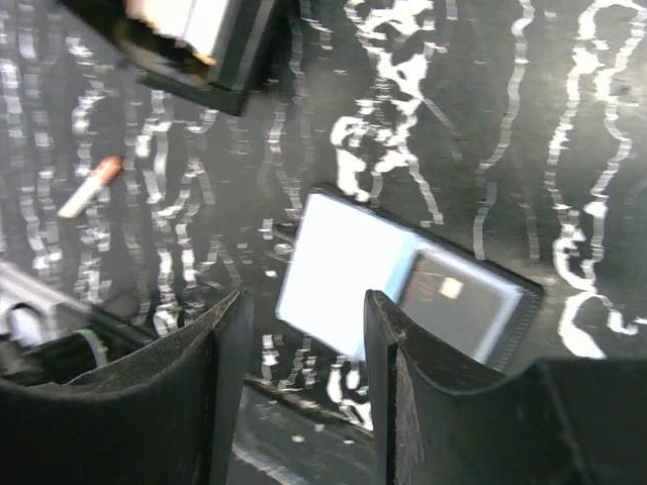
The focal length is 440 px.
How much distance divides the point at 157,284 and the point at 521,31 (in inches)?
14.43

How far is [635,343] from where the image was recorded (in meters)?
0.211

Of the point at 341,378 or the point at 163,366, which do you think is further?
the point at 341,378

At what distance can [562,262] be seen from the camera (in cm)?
22.3

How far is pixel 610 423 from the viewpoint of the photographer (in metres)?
0.031

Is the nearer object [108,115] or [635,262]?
[635,262]

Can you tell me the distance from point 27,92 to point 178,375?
0.571 meters

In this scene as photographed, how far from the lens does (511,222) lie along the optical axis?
0.234 meters

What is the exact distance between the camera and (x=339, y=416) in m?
0.327

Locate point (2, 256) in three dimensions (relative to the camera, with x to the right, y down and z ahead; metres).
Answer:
(-0.468, 0.020, 0.637)

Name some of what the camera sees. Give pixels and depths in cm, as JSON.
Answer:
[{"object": "holder", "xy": [465, 298], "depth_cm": 24.3}]

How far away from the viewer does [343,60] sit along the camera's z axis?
0.274m

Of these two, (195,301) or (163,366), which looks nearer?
(163,366)

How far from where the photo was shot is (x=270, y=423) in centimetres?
37.4

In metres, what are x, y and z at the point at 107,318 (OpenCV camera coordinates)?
(-0.245, 0.087, 0.497)

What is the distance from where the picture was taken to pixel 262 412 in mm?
377

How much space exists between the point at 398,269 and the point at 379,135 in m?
0.082
